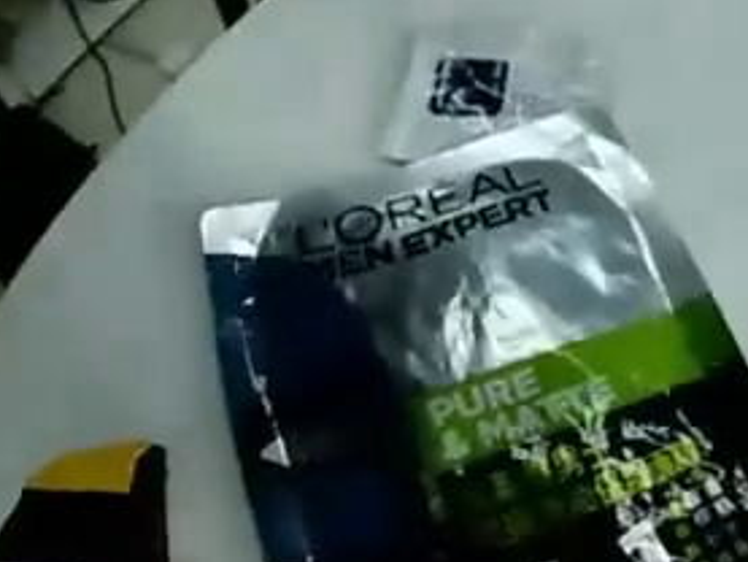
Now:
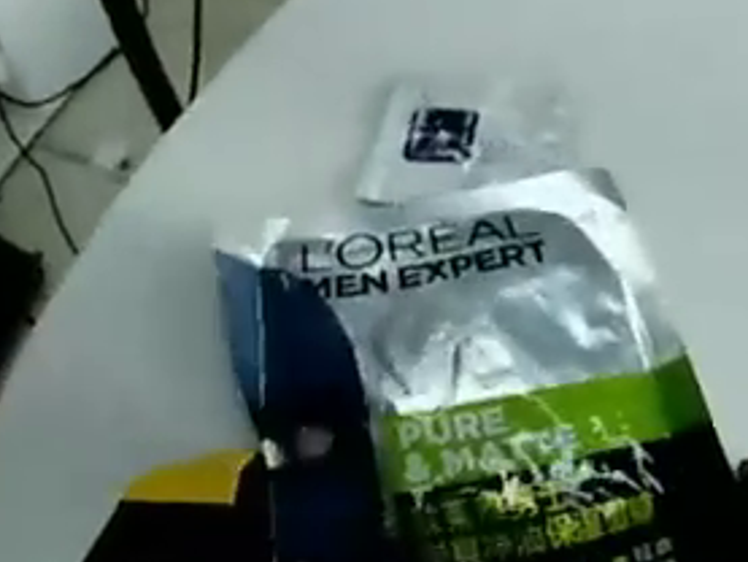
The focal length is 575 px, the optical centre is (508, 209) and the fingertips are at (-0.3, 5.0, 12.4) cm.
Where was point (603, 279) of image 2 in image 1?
[614, 222]
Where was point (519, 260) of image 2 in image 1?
[525, 212]
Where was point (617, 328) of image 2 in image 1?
[634, 270]
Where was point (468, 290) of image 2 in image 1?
[477, 249]
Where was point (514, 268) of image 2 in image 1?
[521, 221]
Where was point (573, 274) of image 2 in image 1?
[584, 220]
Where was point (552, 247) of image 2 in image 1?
[557, 195]
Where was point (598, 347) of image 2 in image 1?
[618, 292]
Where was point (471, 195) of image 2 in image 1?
[470, 149]
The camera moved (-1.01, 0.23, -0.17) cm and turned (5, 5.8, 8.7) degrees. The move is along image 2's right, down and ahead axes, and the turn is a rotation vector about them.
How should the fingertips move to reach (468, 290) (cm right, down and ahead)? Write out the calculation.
Same point in image 1: (477, 249)
Lens distortion: small
With the camera's turn undone = (477, 249) rotated by (-5, -5.8, -8.7) degrees = (428, 309)
Disparity in x = 428 - 468 = -40 px
Pixels from centre = 428 - 508 = -80 px
Depth = (focal length * move right - pixels from centre * move ahead) / disparity = (575 * (-1.01) - (-80) * (-0.17)) / (-40) = (-580.75 - 13.6) / (-40) = -594.35 / (-40) = 14.9 cm
Right of the camera = (x - centre x) * depth / focal length = (468 - 508) * 14.9 / 575 = -1.0 cm
Down from the camera = (y - centre y) * depth / focal length = (290 - 209) * 14.9 / 575 = 2.1 cm
Offset = (right, down, depth) - fingertips = (-1.0, 2.1, 14.9) - (-0.3, 5.0, 12.4) = (-0.7, -2.9, 2.5) cm
Between the fingers? no
